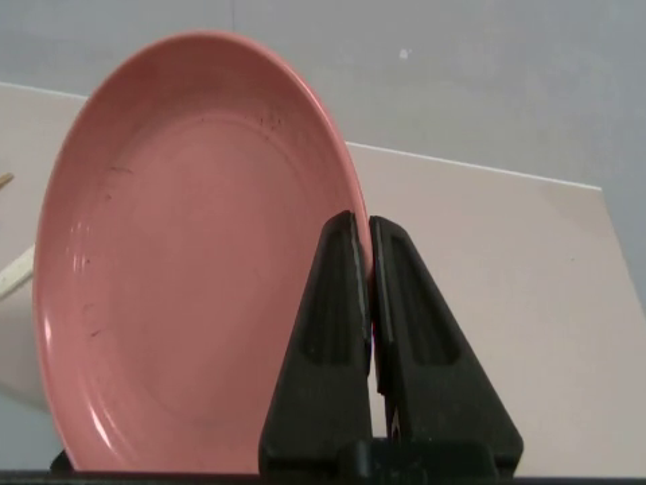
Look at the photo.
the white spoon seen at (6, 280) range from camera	0.441 m.
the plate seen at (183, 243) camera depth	0.193 m.
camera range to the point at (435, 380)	0.078 m.
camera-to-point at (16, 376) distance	0.356 m.
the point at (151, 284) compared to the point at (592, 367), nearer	The point at (151, 284).
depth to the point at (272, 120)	0.161 m.
